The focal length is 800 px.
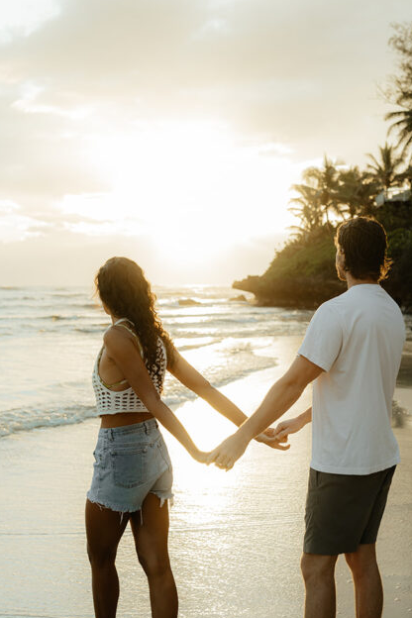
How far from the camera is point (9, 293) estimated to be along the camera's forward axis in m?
67.4

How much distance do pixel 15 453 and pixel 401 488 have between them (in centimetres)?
395

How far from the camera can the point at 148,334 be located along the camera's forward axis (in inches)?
130

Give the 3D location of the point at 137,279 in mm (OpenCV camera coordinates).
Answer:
(-283, -121, 3320)

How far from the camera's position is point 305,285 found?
5396cm

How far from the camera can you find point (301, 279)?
5452 centimetres

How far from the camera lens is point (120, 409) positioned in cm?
327

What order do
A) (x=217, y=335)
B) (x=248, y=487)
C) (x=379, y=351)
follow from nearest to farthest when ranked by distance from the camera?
(x=379, y=351) < (x=248, y=487) < (x=217, y=335)

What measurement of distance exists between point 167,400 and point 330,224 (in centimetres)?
5341

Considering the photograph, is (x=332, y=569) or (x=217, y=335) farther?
(x=217, y=335)

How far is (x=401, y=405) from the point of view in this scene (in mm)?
10736

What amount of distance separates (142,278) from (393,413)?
7143mm

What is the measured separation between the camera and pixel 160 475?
331 centimetres

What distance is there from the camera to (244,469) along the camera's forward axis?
286 inches

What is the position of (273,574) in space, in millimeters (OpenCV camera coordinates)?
(390, 1520, 4631)

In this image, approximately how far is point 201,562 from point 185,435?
1.84 m

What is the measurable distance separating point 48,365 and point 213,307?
1502 inches

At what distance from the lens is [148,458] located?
10.7 ft

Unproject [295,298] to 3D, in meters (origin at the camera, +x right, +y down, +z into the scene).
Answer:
(6.28, -0.73, 55.91)

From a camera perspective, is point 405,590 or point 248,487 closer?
point 405,590

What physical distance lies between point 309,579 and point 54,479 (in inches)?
175

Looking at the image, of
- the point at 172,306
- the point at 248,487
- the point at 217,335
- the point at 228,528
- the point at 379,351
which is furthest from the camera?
the point at 172,306

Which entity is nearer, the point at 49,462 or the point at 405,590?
the point at 405,590
